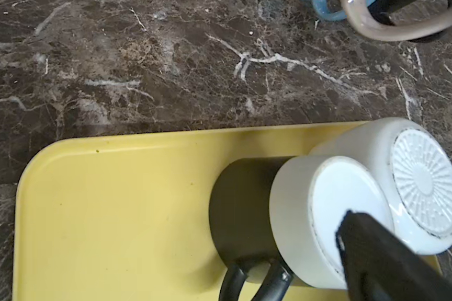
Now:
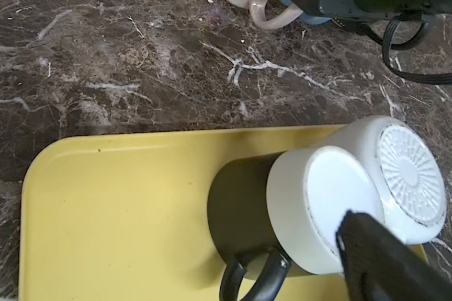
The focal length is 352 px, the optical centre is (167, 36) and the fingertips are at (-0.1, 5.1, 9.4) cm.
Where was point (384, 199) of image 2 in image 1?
[394, 207]
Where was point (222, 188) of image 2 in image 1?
[224, 190]
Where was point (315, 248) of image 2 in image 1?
[319, 265]
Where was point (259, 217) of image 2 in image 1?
[261, 224]
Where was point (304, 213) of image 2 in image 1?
[308, 229]
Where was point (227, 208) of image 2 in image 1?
[229, 211]
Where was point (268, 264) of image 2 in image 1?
[269, 276]
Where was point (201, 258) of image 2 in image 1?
[201, 261]
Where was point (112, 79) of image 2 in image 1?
[112, 76]
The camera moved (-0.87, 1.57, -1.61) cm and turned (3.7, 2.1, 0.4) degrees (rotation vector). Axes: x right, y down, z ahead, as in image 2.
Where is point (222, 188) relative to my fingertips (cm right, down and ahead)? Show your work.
Match in image 1: (224, 190)
Lens distortion: small
Without the rotation = (224, 190) rotated by (-3.7, -2.1, -0.4) degrees = (214, 217)
Parallax in y = 217 - 188 = 29 px
Pixels from centre = 217 - 36 = 181 px
Depth = (focal length * move down - pixels from centre * move ahead) / parallax = (352 * 1.57 - 181 * (-1.61)) / 29 = (552.64 - (-291.41)) / 29 = 844.05 / 29 = 29.1 cm
Right of the camera ≈ 4.5 cm
Down from the camera ≈ 11.8 cm
From the fingertips = (right, down, depth) - fingertips = (4.5, 11.8, 29.1) - (-0.1, 5.1, 9.4) = (4.6, 6.7, 19.7) cm
Is that point where the fingertips would close? no
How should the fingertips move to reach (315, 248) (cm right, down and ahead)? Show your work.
Match in image 1: (319, 265)
Lens distortion: small
Without the rotation = (319, 265) rotated by (-3.7, -2.1, -0.4) degrees = (312, 294)
Parallax in y = 294 - 248 = 46 px
Pixels from centre = 294 - 36 = 258 px
Depth = (focal length * move down - pixels from centre * move ahead) / parallax = (352 * 1.57 - 258 * (-1.61)) / 46 = (552.64 - (-415.38)) / 46 = 968.02 / 46 = 21.0 cm
Right of the camera ≈ 8.9 cm
Down from the camera ≈ 11.9 cm
From the fingertips = (right, down, depth) - fingertips = (8.9, 11.9, 21.0) - (-0.1, 5.1, 9.4) = (9.0, 6.8, 11.6) cm
Is that point where the fingertips would close? no
